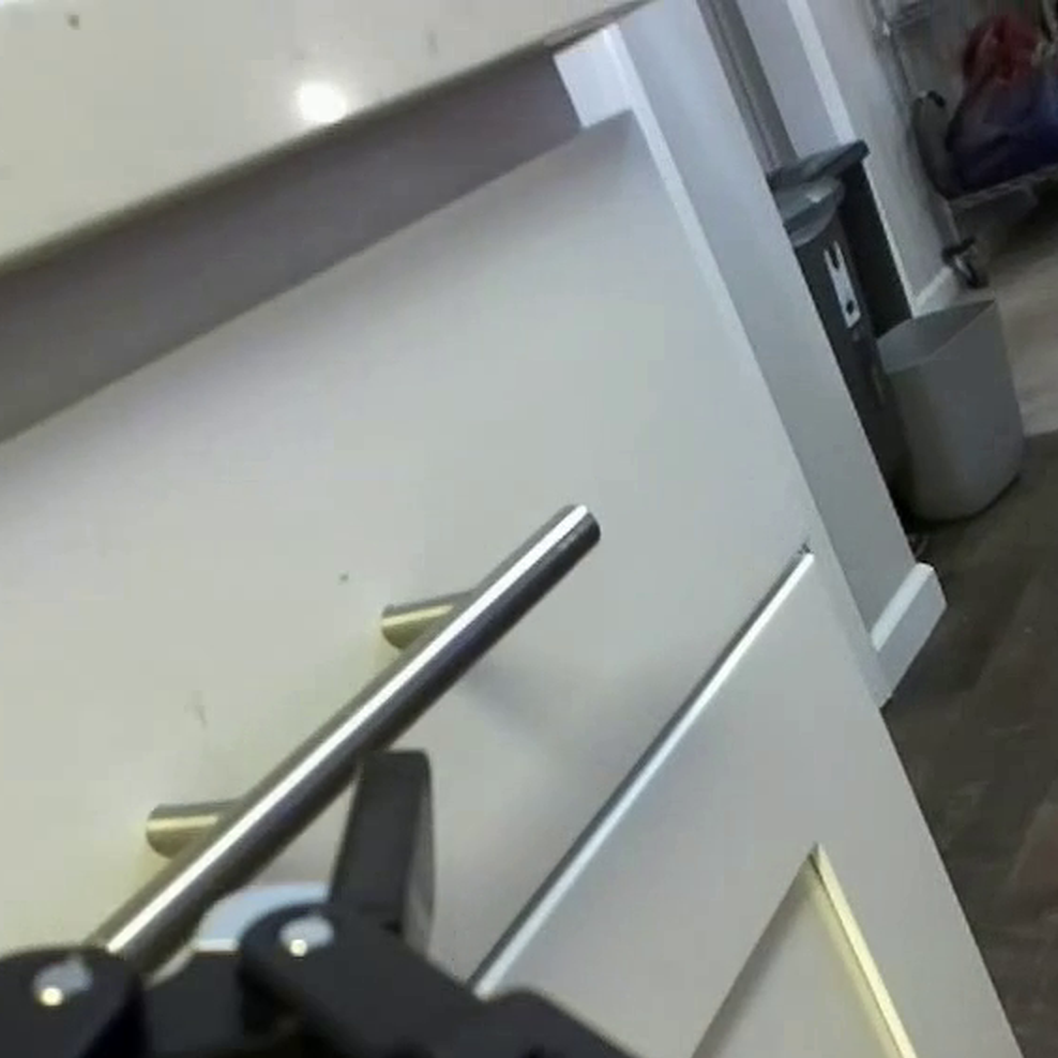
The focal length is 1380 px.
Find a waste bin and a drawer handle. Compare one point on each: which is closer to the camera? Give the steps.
Waste bin: at (948, 359), depth ~ 206.9 cm
Drawer handle: at (231, 846), depth ~ 23.2 cm
Comparison: 23.2 < 206.9
Closer to the camera: drawer handle
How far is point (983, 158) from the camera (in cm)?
310.5
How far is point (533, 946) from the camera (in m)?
0.334
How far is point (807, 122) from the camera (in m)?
2.621
